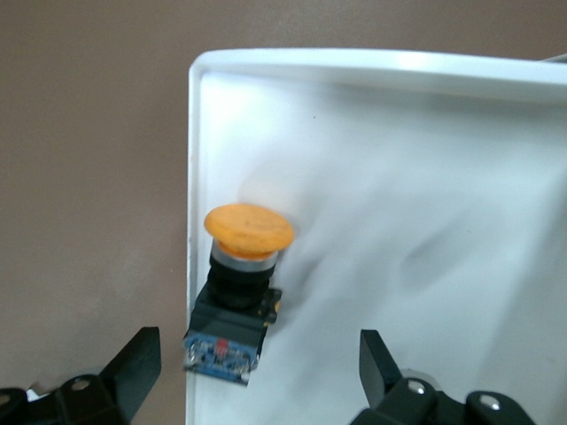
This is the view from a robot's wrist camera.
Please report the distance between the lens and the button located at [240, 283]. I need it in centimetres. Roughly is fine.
17
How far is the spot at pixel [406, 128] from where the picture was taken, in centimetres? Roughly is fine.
15
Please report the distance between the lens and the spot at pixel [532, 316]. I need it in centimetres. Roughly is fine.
18
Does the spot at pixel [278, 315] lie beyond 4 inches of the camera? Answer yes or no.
yes
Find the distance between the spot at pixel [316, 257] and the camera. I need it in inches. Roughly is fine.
7
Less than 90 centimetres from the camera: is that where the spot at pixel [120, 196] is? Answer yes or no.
yes
